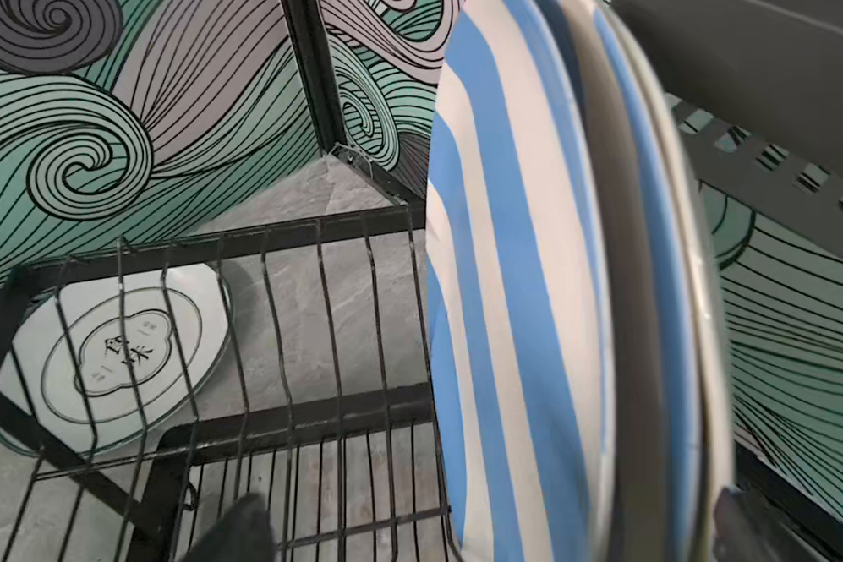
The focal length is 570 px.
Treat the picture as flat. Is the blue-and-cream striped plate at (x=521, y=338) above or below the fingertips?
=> Above.
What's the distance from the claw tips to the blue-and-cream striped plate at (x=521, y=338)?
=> 60 mm.
